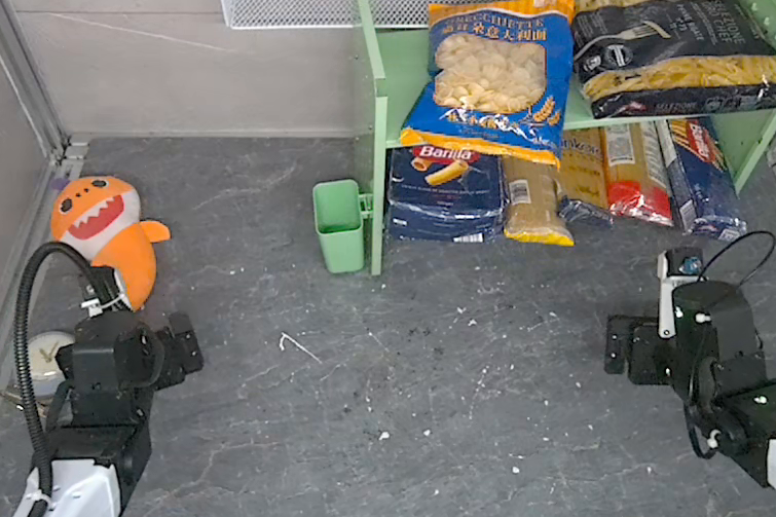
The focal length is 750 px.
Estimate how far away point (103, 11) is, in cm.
110.9
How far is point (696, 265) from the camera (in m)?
0.742
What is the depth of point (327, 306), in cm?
102.8
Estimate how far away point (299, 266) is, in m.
1.068
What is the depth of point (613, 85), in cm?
83.6
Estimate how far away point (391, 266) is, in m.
1.064
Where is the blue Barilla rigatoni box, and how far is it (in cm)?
(432, 192), 92.0 cm
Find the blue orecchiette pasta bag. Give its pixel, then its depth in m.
(496, 80), 0.825 m
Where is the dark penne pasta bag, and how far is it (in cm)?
(648, 49), 85.7 cm
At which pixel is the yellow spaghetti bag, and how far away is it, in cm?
(533, 186), 96.1 cm
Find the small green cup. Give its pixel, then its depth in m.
(343, 208), 1.032 m
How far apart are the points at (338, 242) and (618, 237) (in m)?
0.419
